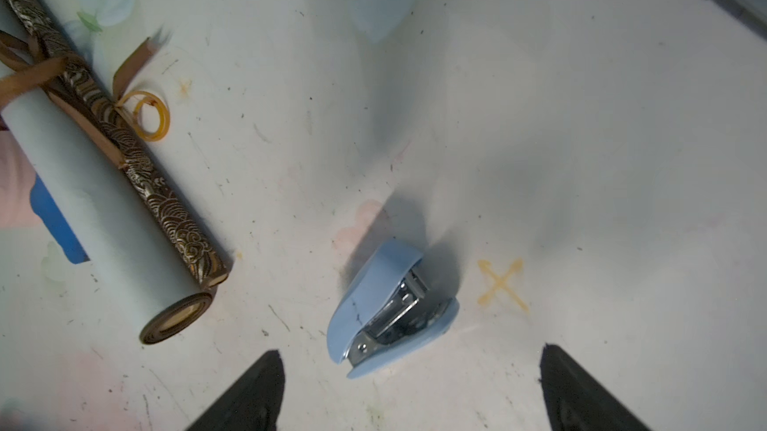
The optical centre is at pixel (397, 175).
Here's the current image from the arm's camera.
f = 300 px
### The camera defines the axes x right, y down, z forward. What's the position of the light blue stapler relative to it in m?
(-0.013, 0.056, 0.132)

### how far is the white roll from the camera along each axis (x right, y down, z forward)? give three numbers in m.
(-0.151, 0.040, 0.167)

